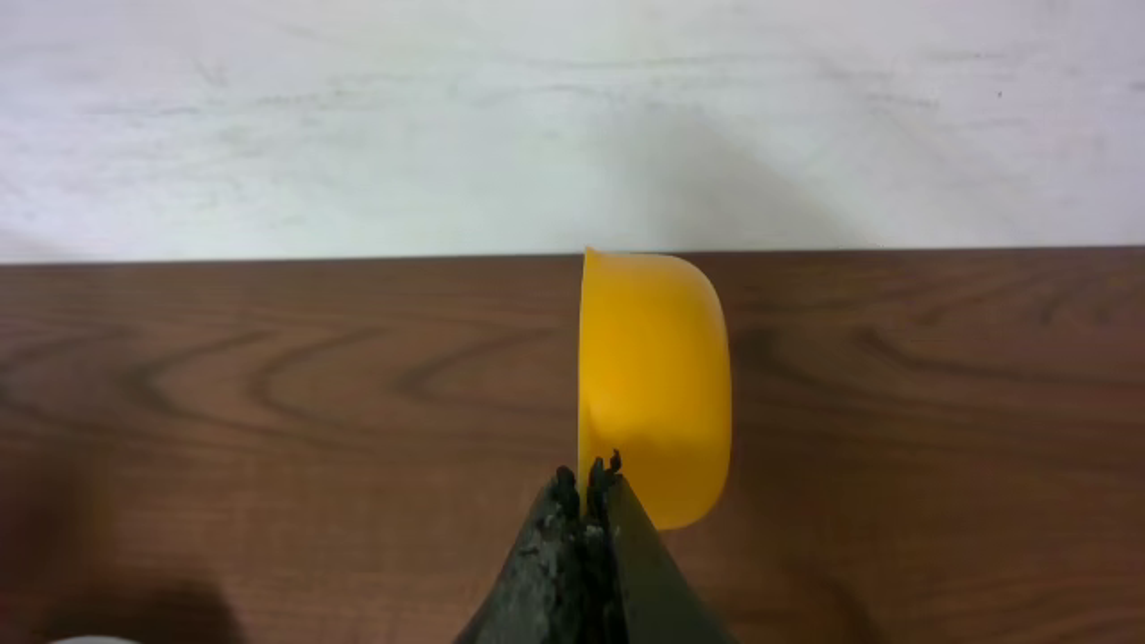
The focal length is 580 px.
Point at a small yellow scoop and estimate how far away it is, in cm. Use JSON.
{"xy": [653, 333], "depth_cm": 11.2}
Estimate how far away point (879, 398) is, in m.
0.359
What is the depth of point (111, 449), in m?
0.379
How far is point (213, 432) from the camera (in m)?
0.380
